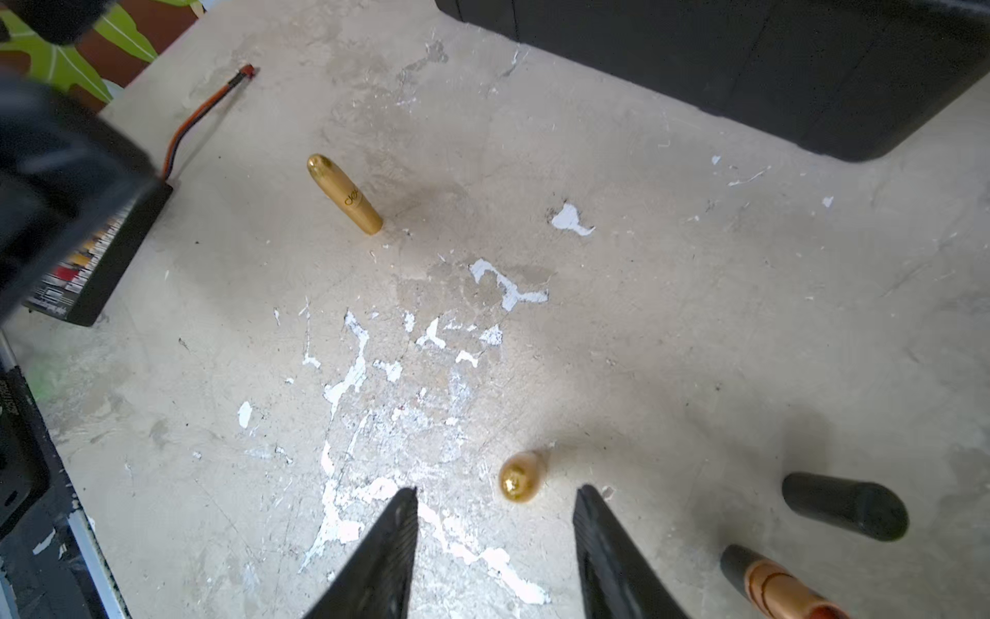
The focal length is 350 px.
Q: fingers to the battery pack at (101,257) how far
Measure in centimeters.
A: 42.7 cm
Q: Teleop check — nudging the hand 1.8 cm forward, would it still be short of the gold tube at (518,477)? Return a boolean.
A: true
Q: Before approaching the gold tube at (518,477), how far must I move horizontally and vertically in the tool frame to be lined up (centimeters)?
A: right: 1.0 cm, down: 3.5 cm
